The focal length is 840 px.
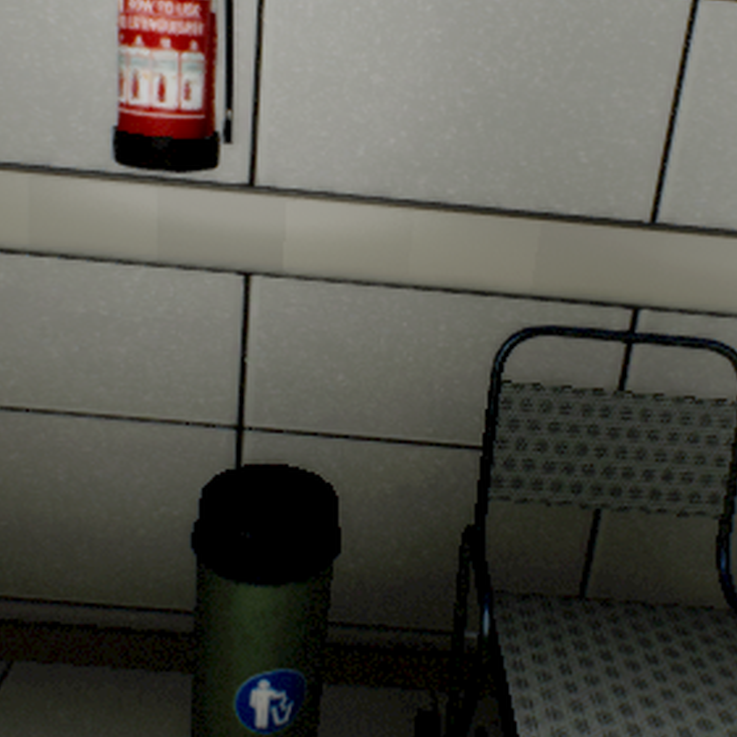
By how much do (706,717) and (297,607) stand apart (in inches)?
28.3

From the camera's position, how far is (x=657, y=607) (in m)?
1.71

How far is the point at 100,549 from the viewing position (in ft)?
6.50

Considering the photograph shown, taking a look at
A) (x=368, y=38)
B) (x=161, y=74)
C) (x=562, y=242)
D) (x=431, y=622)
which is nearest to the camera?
(x=161, y=74)

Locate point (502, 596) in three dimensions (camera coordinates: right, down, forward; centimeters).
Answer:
(26, 44, 169)

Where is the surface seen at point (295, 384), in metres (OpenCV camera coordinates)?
(-0.16, 0.03, 1.82)

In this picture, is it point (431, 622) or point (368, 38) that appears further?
point (431, 622)

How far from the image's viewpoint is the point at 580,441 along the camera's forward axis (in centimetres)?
176

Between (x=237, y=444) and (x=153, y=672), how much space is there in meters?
0.63

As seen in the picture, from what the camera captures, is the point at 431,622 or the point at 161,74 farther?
the point at 431,622

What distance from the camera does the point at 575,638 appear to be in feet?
5.25

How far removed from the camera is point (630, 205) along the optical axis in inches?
65.6

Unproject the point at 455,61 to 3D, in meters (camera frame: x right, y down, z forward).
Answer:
(0.17, -0.59, 1.56)

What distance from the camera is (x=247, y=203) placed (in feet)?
5.31

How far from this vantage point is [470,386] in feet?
5.97

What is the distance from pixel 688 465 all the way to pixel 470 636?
1.92 feet

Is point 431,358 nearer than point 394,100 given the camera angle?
No

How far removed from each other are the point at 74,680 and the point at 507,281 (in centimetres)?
136

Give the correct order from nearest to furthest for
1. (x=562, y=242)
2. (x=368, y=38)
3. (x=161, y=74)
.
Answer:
(x=161, y=74) < (x=368, y=38) < (x=562, y=242)

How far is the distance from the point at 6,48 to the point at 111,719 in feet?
4.71

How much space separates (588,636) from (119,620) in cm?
110

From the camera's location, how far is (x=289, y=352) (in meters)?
1.79

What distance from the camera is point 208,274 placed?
173 centimetres
